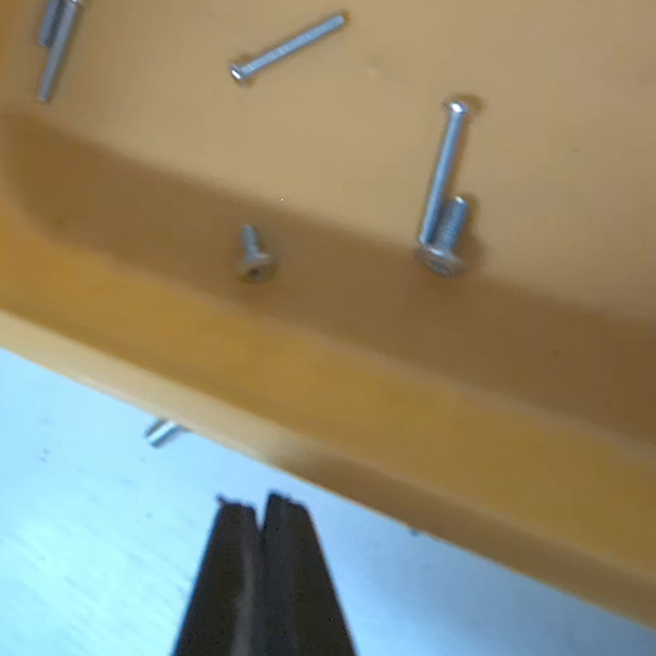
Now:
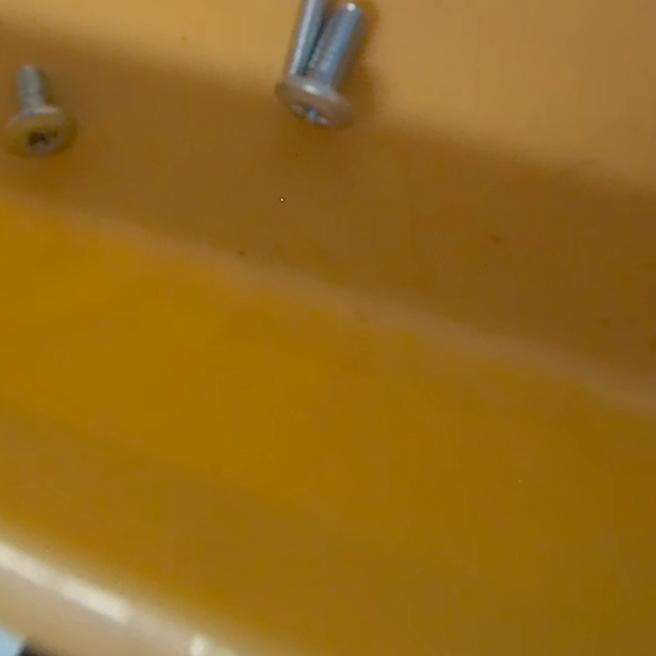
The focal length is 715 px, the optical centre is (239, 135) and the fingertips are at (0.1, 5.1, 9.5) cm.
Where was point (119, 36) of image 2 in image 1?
[307, 209]
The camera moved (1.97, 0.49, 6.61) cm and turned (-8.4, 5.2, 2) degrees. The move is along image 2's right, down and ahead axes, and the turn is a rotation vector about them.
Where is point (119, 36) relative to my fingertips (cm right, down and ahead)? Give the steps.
In image 1: (307, 209)
Lens distortion: small
With the camera's turn undone = (307, 209) rotated by (8.4, -5.2, -2) degrees = (242, 102)
Parallax in x = 242 − 119 = 123 px
Pixels from centre = 242 − 239 = 3 px
Depth = (focal length × move right − pixels from centre × move ahead) ÷ parallax = (715 × 1.97 − 3 × 6.61) ÷ 123 = (1408.55 − 19.83) ÷ 123 = 1388.72 ÷ 123 = 11.3 cm
Right of the camera = (x − centre x) × depth ÷ focal length = (119 − 239) × 11.3 ÷ 715 = -1.9 cm
Down from the camera = (y − centre y) × depth ÷ focal length = (36 − 135) × 11.3 ÷ 715 = -1.6 cm
From the fingertips = (right, down, depth) − fingertips = (-1.9, -1.6, 11.3) − (0.1, 5.1, 9.5) = (-2.0, -6.7, 1.8) cm
If I closed now, would that point be between the fingertips? no
